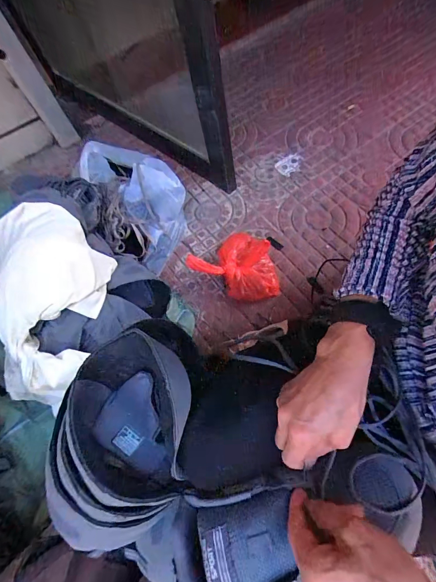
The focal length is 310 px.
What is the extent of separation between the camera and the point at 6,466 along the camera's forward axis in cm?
73.0

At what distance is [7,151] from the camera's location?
115.1 cm

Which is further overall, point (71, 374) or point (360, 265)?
point (71, 374)

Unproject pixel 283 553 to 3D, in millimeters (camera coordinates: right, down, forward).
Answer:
(56, 221, 255)

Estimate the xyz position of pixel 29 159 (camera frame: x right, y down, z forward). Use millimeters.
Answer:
(-686, -482, 1198)

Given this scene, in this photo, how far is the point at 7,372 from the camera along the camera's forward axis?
2.753 feet

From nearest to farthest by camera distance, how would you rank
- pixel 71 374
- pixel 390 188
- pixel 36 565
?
1. pixel 390 188
2. pixel 36 565
3. pixel 71 374

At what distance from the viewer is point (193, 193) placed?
3.496 feet

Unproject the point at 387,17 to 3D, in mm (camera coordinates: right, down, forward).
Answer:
(657, -1052, 1163)

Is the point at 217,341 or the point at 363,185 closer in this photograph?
the point at 217,341

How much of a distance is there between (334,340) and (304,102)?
49.58 inches

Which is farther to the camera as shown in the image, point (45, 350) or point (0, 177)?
point (0, 177)

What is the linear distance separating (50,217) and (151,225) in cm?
28.2

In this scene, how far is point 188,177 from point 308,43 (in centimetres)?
68.1

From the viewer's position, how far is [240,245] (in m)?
0.856

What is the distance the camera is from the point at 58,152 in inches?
47.83

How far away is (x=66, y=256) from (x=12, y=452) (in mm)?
489

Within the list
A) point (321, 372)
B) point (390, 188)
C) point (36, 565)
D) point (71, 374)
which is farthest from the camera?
point (71, 374)

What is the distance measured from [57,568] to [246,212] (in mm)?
914

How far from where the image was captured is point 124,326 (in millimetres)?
767

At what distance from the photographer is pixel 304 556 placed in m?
0.220

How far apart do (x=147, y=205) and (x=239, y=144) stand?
44.9 cm

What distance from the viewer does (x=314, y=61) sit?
4.008ft
